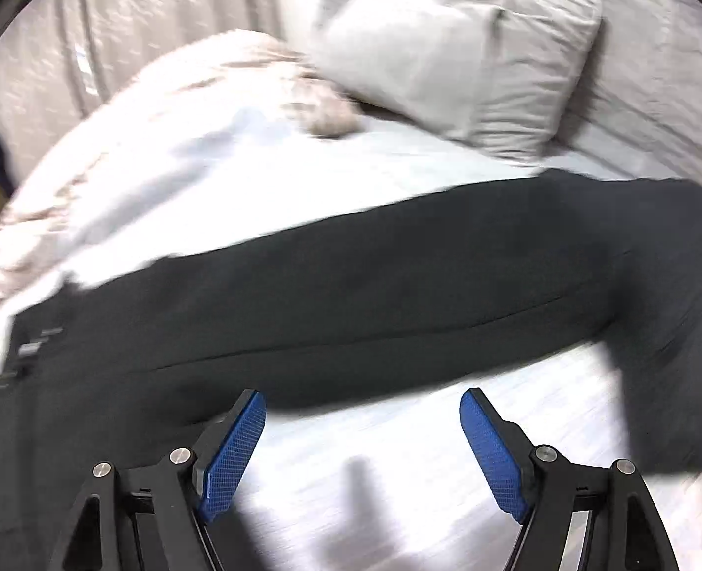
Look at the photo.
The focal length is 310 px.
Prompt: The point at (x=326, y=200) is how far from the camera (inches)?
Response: 14.3 inches

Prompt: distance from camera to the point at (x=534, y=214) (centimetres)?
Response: 25.1 centimetres

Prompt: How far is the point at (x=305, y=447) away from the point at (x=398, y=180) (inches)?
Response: 13.0 inches

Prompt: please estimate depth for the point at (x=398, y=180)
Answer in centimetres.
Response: 38.0 centimetres

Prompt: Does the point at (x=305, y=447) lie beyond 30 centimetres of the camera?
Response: no

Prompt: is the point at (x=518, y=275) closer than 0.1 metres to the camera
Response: no

